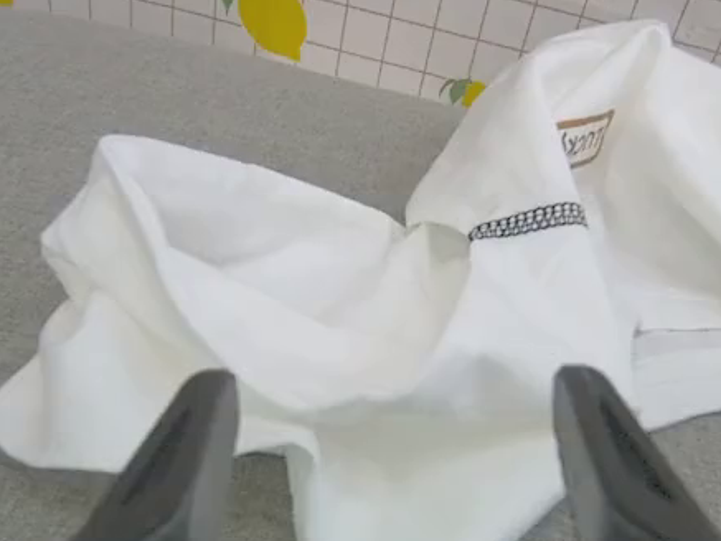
How far back from the lens is the spot at (325, 475), in centimeters?
Answer:
About 20.1 cm.
The spot at (342, 223) is how far from the garment at (368, 332), in centimeters?
Answer:
About 4.7 cm.
Could you estimate how far the garment at (368, 332) is from the camera, in centimeters?
Answer:
About 23.3 cm.
Is the spot at (609, 236) more than 10 cm from where the picture was taken? Write 1 for yes and 0 for no.
Answer:
1
Camera distance of the spot at (469, 500), in centimeters?
Answer:
About 20.1 cm.
the depth at the spot at (278, 337), in centimeters?
Answer:
About 21.2 cm.
